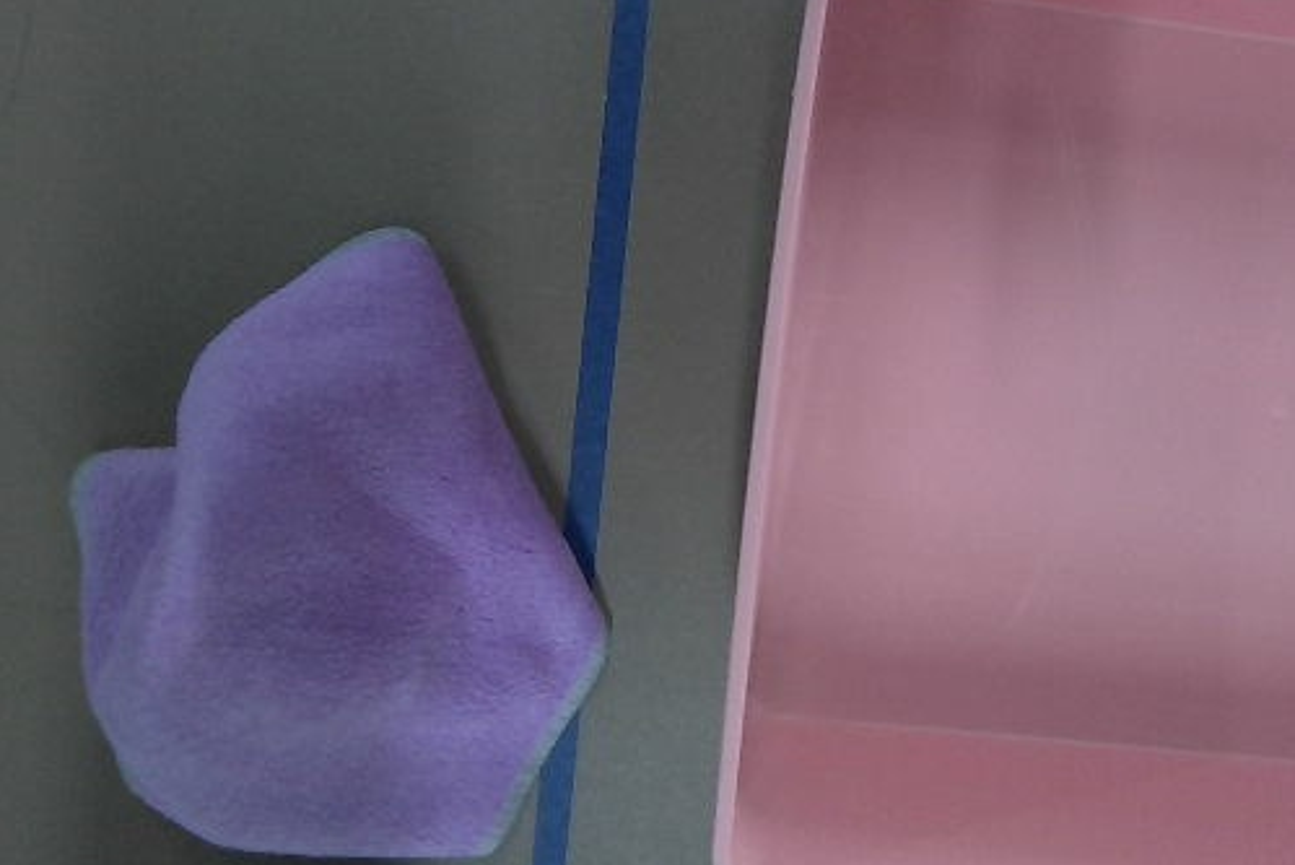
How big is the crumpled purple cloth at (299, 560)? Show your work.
Actual size ≈ 15.3 cm
Edge pixels: (203, 352), (438, 858)
Size in pixels = √((438 - 203)² + (858 - 352)²) = 558 px
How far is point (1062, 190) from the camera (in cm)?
35.8
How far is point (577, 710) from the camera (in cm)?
35.0
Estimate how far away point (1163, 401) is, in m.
0.362
